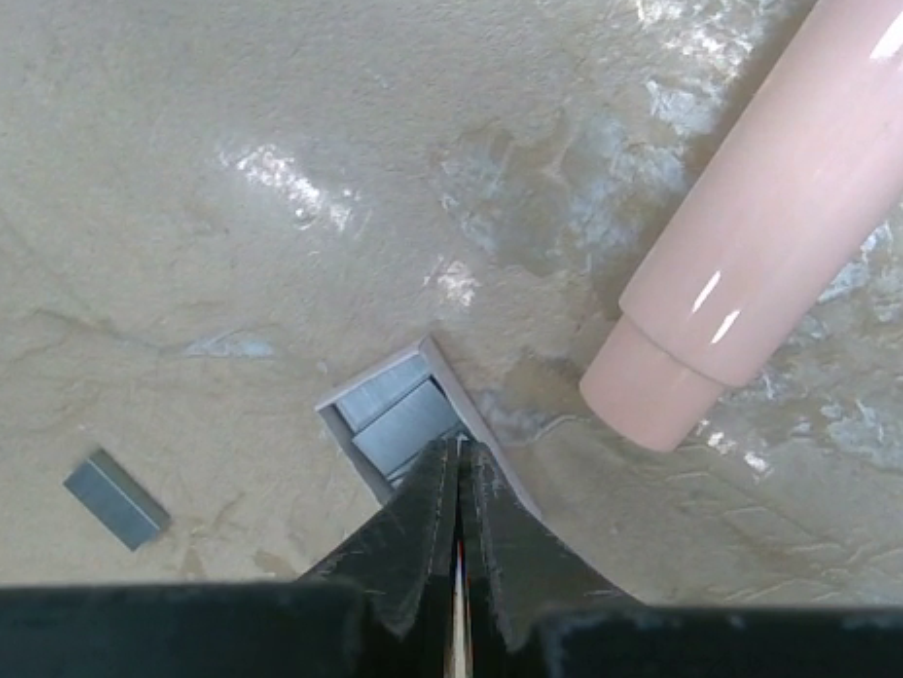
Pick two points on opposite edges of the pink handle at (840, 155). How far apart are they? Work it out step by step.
True size ≈ 3.1 cm
Edges: (760, 89), (896, 202)
Size in pixels = √((896 − 760)² + (202 − 89)²) = 177 px
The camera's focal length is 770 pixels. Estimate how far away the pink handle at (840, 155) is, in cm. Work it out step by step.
Depth = focal length × true size / size in pixels = 770 × 3.1 / 177 = 13.5 cm
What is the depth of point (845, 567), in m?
0.184
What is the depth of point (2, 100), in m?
0.178
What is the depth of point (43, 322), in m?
0.195
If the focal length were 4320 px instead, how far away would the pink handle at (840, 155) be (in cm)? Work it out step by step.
Depth = focal length × true size / size in pixels = 4320 × 3.1 / 177 = 75.7 cm
